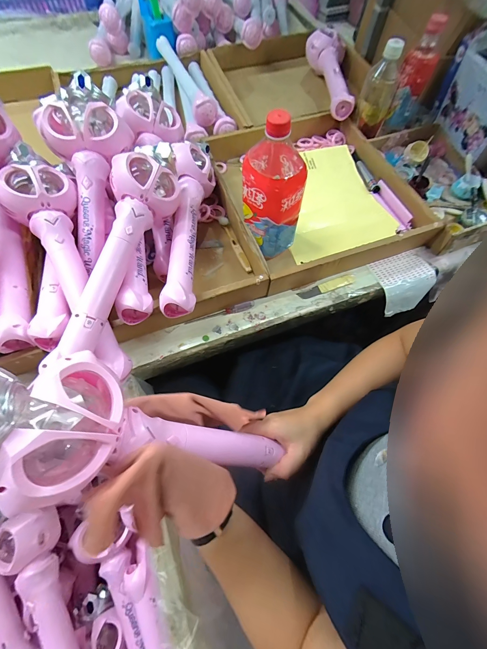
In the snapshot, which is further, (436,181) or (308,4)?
(308,4)

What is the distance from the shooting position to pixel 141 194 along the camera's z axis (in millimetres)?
376

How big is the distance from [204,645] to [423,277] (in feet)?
2.020

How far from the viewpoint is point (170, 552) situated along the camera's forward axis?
1.046ft

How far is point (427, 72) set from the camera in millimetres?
559

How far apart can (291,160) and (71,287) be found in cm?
36.9

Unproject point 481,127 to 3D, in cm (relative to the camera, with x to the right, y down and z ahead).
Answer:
(47.9, -39.6, 54.6)

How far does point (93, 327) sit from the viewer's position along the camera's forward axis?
325 millimetres

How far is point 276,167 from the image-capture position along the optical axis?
0.438 meters

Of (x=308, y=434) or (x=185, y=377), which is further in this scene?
(x=185, y=377)

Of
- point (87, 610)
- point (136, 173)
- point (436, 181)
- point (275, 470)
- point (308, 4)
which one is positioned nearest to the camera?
point (275, 470)

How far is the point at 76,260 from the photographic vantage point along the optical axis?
39.3 centimetres

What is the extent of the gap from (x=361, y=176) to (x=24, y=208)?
625mm

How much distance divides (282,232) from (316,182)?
21.6cm

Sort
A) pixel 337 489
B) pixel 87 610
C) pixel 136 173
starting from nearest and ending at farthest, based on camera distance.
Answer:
pixel 337 489 < pixel 136 173 < pixel 87 610

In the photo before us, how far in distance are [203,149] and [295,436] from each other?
528 mm

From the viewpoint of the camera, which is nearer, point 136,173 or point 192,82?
point 136,173

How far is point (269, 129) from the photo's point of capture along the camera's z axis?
33.2cm

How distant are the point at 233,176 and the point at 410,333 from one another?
1.557 ft

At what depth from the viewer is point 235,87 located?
738 mm

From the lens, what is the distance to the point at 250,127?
1.944 ft

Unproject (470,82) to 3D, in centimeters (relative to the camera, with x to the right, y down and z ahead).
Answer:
(45.0, -48.0, 53.8)

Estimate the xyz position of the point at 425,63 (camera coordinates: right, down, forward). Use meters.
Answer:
(0.363, -0.523, 0.542)
